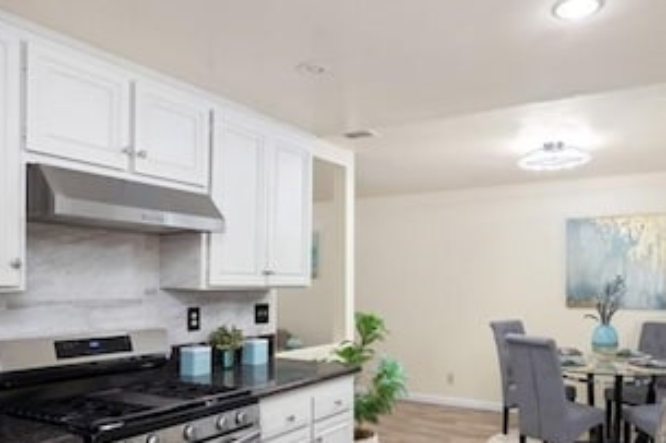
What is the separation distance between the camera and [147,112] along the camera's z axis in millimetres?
2471

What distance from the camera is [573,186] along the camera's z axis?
540cm

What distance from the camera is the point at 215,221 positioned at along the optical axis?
251cm

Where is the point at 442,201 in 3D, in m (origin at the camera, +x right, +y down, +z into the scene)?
(1.28, -0.18, 6.20)

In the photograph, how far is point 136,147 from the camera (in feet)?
7.90

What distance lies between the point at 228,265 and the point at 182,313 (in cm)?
39

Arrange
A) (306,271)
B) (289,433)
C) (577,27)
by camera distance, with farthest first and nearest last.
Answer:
(306,271)
(289,433)
(577,27)

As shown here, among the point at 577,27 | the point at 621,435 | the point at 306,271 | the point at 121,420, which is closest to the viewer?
the point at 121,420

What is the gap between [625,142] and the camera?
405 centimetres

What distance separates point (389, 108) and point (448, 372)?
12.8 ft

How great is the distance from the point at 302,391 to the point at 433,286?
12.6 feet

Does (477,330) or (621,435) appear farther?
(477,330)

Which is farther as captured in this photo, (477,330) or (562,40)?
(477,330)

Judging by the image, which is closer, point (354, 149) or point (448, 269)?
point (354, 149)

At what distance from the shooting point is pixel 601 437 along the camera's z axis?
12.0 ft

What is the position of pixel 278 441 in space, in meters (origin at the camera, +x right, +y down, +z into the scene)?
(-0.24, 1.01, 2.34)

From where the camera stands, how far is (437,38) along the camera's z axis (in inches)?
84.4

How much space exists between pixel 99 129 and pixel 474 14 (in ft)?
4.87

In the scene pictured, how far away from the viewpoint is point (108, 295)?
2.51m

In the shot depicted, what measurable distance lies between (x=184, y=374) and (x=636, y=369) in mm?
3098

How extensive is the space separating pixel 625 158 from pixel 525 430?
8.02 feet

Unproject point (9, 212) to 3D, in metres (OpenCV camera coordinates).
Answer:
(-1.09, -0.01, 1.95)

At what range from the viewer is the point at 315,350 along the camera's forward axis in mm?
3531
